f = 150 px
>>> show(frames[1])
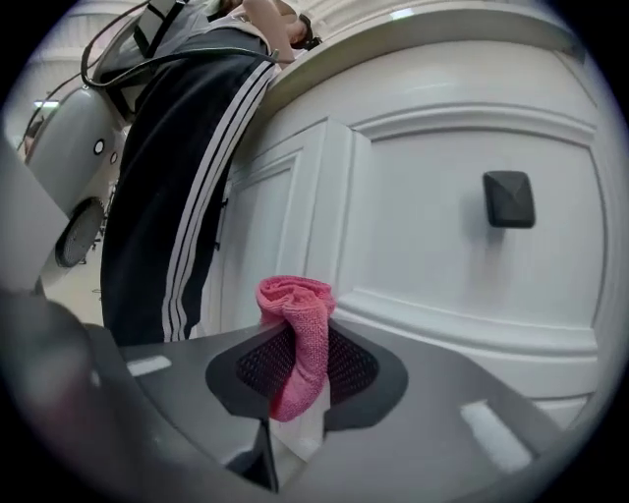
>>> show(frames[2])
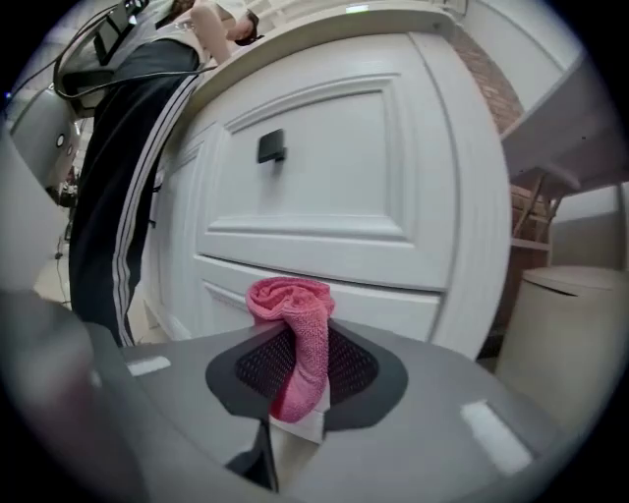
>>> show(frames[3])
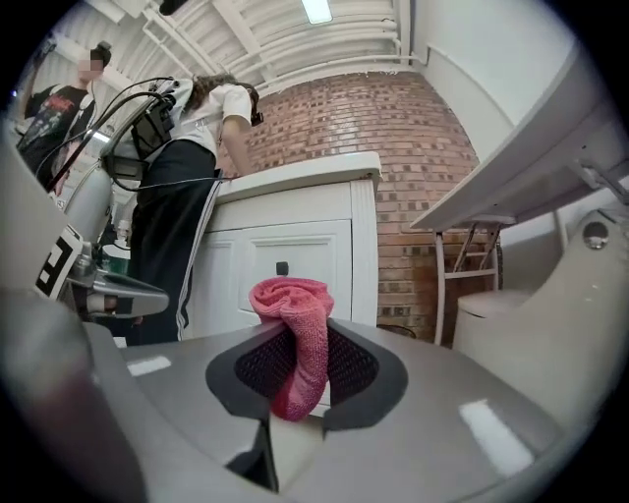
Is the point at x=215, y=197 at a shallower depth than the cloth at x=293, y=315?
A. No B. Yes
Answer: A
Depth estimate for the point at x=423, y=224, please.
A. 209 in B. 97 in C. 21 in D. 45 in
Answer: C
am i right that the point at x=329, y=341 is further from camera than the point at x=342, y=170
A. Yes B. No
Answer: B
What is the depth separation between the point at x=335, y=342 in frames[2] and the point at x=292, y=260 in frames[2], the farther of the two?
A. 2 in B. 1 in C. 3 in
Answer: A
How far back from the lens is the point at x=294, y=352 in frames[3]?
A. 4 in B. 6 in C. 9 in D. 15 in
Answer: A
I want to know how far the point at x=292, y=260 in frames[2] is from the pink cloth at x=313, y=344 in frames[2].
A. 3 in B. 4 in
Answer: A
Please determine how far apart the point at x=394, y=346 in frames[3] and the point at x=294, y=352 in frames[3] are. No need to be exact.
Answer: 3 in.
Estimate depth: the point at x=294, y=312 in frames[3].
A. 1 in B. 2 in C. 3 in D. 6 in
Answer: C
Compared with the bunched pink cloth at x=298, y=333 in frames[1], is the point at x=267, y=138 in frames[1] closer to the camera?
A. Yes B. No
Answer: B
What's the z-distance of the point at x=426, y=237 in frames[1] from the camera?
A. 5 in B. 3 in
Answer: B
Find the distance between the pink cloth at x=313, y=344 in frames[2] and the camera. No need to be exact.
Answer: 3 in.
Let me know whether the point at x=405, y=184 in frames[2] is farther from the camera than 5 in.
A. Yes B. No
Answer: B
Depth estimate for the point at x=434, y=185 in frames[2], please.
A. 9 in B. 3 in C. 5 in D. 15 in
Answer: B
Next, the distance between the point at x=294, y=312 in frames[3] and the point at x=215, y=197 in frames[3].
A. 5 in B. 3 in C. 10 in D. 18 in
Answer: D
